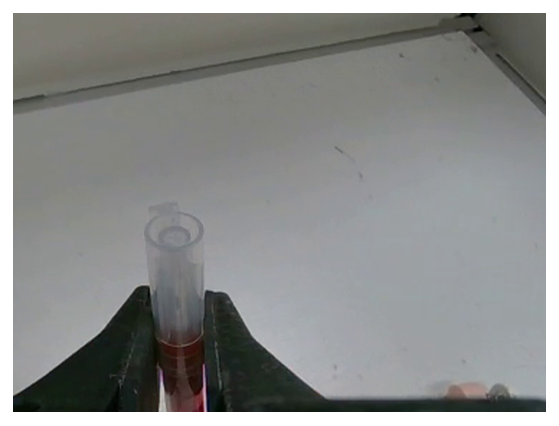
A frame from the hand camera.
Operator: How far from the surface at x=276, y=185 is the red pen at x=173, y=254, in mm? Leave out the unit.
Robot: 373
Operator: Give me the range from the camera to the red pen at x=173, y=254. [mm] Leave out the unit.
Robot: 101
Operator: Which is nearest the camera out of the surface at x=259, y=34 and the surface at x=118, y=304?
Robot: surface at x=118, y=304
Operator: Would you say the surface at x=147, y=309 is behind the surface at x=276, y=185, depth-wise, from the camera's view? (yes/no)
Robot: No
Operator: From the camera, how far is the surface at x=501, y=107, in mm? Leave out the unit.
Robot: 626
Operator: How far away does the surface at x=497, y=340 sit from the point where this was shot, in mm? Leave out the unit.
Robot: 445
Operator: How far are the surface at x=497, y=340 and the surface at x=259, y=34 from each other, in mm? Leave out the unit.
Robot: 348
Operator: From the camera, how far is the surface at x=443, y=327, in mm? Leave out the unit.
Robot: 438
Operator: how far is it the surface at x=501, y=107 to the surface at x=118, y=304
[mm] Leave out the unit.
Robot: 458
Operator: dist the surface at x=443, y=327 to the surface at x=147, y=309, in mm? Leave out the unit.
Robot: 356
